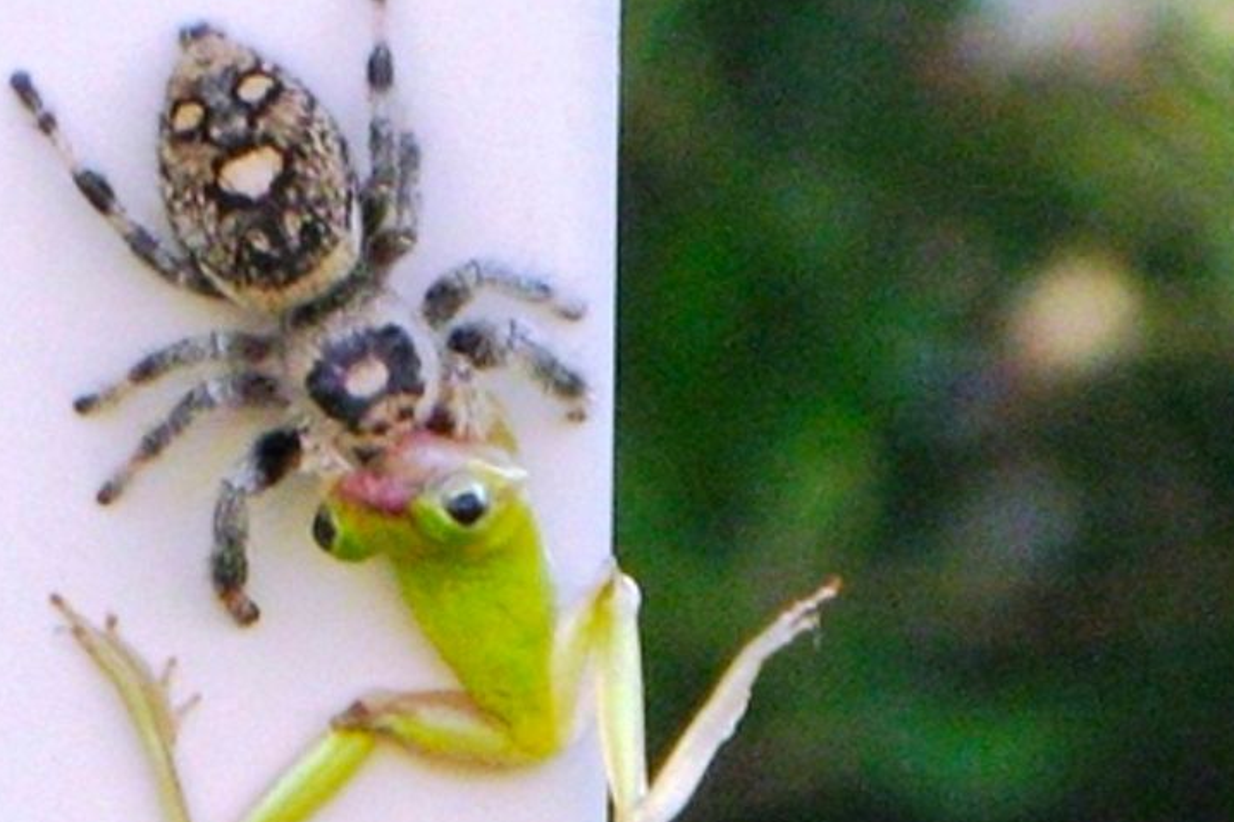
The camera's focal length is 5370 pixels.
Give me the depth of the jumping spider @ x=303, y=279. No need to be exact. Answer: 177 millimeters
